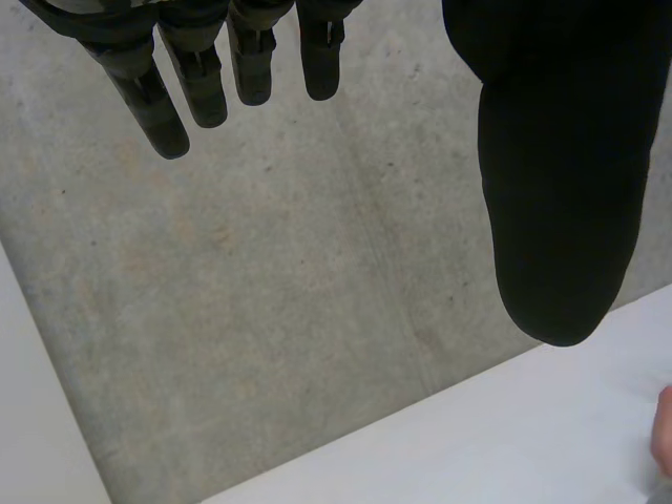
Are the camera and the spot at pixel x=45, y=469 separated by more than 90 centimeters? No.
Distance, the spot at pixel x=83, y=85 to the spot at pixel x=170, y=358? 47.0 centimeters.
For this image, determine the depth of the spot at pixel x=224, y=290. 70.3 centimeters.
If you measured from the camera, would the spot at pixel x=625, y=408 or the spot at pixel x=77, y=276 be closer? The spot at pixel x=625, y=408.
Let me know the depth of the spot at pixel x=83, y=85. 66.5 centimeters.
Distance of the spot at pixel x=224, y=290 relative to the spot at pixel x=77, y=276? 23.4 centimeters.
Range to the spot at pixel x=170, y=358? 68.9 centimeters.
